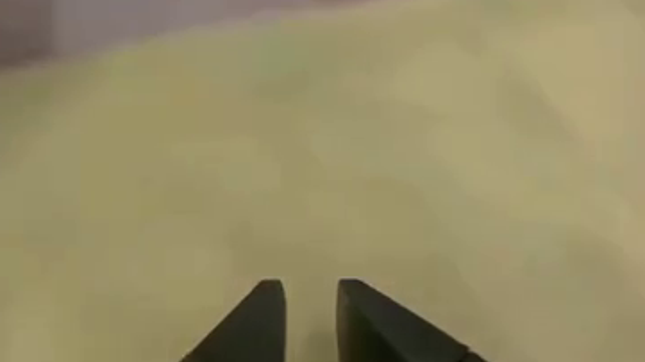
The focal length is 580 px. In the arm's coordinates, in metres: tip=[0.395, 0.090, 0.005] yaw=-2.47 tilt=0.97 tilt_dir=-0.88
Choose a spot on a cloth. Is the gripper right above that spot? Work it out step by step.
Cloth: pixel (309, 305)
Going straight down, the gripper lands at: (304, 340)
Error right in the picture: about 0.001 m
Error up in the picture: about 0.008 m
Picture right, in the arm's axes = (cos(yaw), sin(yaw)) = (cos(-2.47), sin(-2.47)) = (-0.783, -0.622)
Picture up, in the arm's axes = (-sin(yaw), cos(yaw)) = (0.622, -0.783)
Move = error right * picture right + error up * picture up = 0.001 * (-0.783, -0.622) + 0.008 * (0.622, -0.783) = (0.004, -0.007) m
Goal = tip + move = (0.395, 0.090) + (0.004, -0.007) = (0.399, 0.083) m
Length of the move = sqrt(0.004^2 + (-0.007)^2) = 0.008 m
Lined up (within 0.02 m)? 0.008 < 0.02, so yes
